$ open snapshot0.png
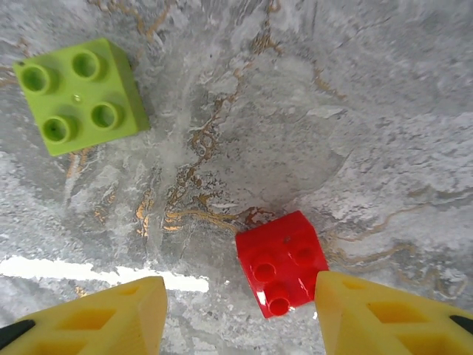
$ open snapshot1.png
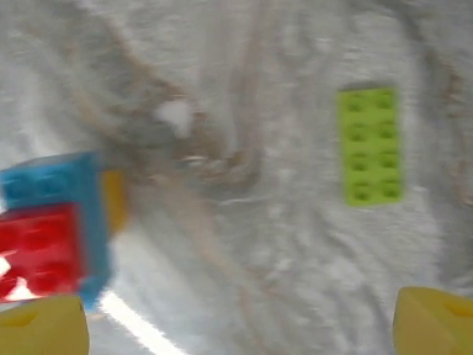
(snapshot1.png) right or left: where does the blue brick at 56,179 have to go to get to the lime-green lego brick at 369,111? Right.
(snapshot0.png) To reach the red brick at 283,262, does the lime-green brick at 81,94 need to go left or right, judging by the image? Right.
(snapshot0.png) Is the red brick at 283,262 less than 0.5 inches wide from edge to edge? No.
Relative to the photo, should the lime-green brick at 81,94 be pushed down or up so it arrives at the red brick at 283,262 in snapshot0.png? Down.
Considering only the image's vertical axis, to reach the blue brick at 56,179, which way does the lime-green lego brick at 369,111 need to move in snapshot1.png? Down.
